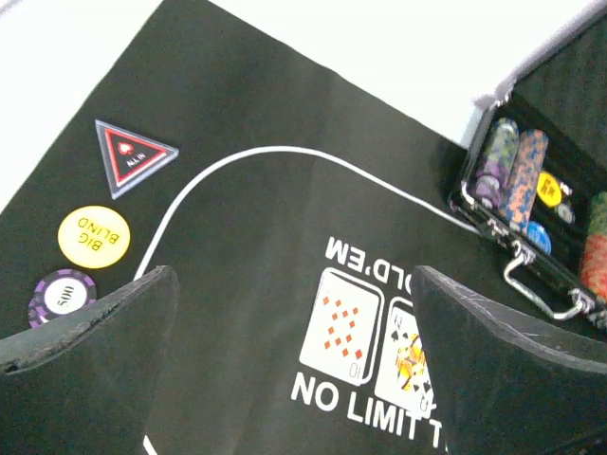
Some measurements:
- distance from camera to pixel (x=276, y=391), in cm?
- The camera is 33.2 cm from pixel (x=276, y=391).
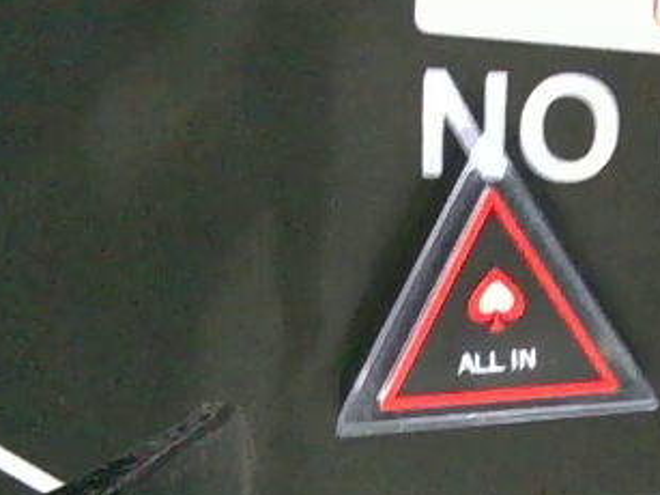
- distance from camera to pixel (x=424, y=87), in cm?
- The camera is 19.8 cm from pixel (x=424, y=87).
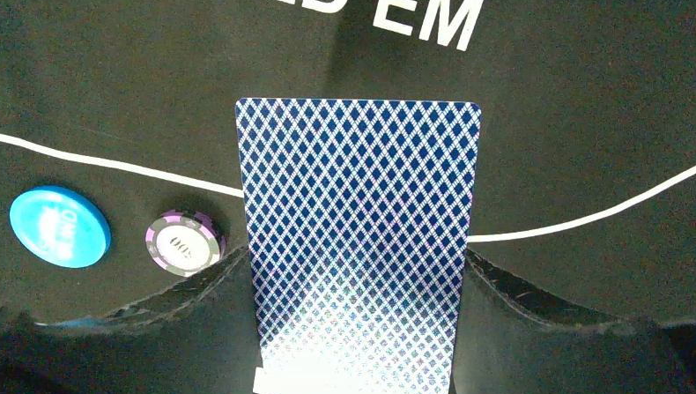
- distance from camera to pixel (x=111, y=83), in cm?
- The camera is 17.5 cm from pixel (x=111, y=83).
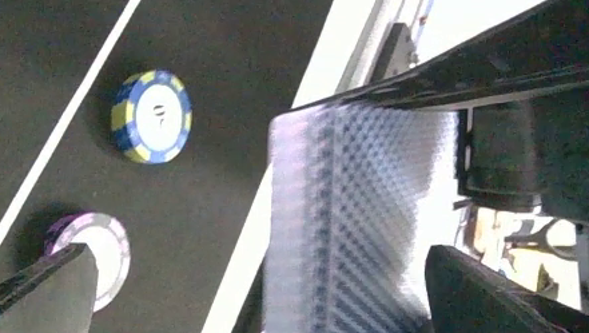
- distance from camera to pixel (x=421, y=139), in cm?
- The camera is 15.4 cm from pixel (x=421, y=139).
